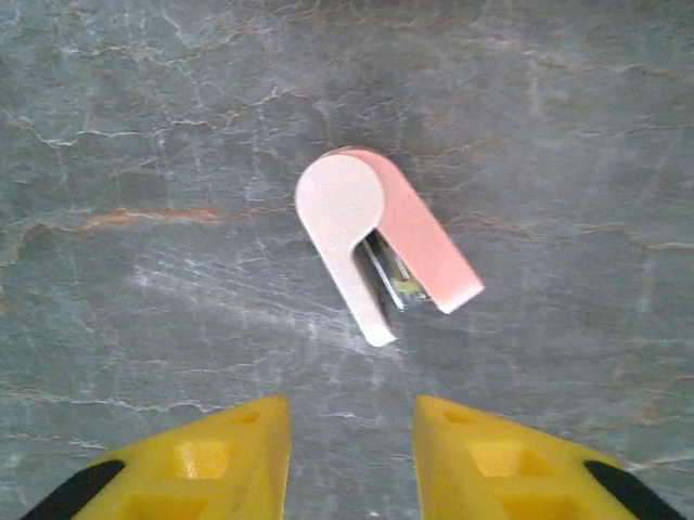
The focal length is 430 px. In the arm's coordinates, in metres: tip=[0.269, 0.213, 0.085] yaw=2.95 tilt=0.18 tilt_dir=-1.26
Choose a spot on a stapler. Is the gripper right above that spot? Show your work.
Stapler: at (355, 197)
Where the gripper would land: (364, 326)
Error right in the picture ≈ -0.003 m
Error up in the picture ≈ 0.041 m
Picture right, in the arm's axes = (cos(yaw), sin(yaw)) = (cos(2.95), sin(2.95)) = (-0.982, 0.190)
Picture up, in the arm's axes = (-sin(yaw), cos(yaw)) = (-0.190, -0.982)
Move = error right × picture right + error up × picture up = -0.003 × (-0.982, 0.190) + 0.041 × (-0.190, -0.982) = (-0.005, -0.041) m
Target = tip + move = (0.269, 0.213) + (-0.005, -0.041) = (0.264, 0.172) m
Length of the move = √((-0.005)² + (-0.041)²) = 0.041 m
Lined up (within 0.02 m)? 0.041 ≥ 0.02, so no
